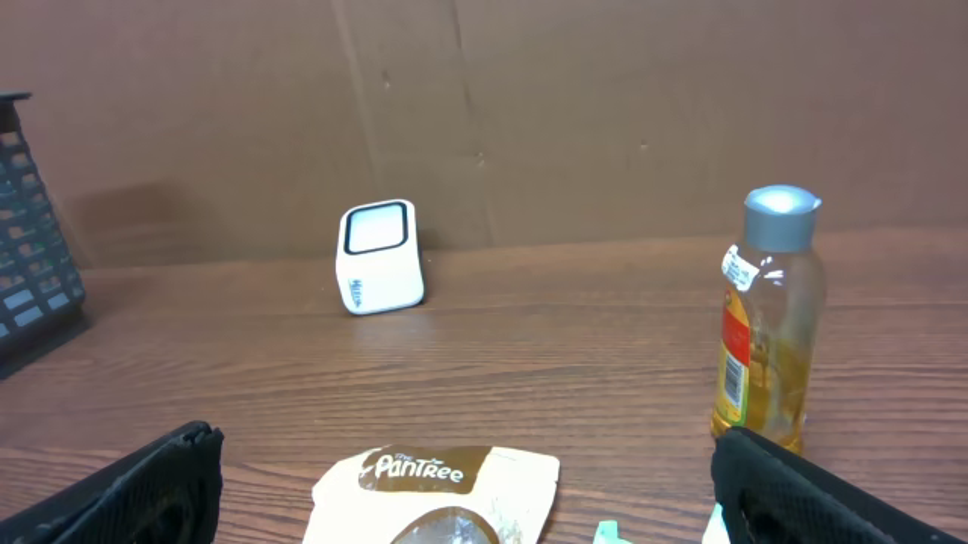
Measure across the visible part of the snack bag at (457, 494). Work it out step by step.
Physical span ≈ 14.4 cm
Edges: (313, 494), (554, 494)
Span in pixels = 554 - 313 = 241 px
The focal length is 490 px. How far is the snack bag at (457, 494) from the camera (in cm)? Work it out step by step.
Distance = focal length × physical span / span in pixels = 490 × 14.4 / 241 = 29.3 cm
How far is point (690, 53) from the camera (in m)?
0.506
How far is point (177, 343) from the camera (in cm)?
54.7
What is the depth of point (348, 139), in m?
0.638
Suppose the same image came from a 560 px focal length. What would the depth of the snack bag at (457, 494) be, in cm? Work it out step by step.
Distance = focal length × physical span / span in pixels = 560 × 14.4 / 241 = 33.5 cm
